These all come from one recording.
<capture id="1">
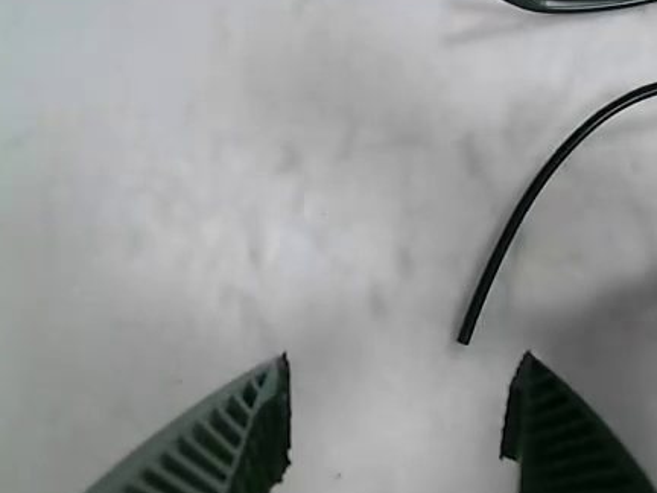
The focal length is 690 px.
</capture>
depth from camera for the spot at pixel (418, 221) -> 0.183 meters
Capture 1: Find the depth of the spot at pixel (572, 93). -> 0.190 meters
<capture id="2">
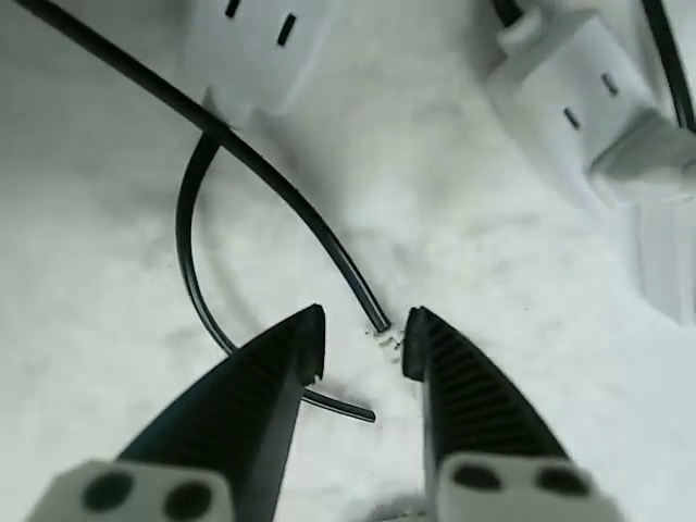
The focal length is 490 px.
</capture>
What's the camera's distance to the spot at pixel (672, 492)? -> 0.221 meters
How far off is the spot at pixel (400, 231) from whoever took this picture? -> 0.155 meters
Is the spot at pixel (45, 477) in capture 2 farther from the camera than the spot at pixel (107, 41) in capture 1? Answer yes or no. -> no
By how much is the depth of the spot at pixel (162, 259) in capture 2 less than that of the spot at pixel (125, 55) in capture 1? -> 0.064 meters
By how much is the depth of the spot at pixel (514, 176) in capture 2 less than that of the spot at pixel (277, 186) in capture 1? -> 0.037 meters
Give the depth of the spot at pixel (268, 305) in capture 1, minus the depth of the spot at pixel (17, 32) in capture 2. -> 0.061 meters
